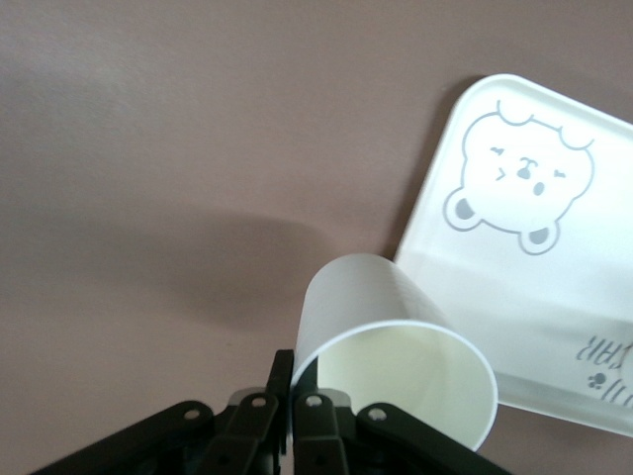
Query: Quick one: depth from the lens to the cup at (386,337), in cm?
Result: Around 21.1 centimeters.
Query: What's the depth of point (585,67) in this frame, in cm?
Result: Depth: 25.5 centimeters.
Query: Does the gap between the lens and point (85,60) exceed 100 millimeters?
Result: yep
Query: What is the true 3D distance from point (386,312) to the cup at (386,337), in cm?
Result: Somewhere around 9.0 centimeters.
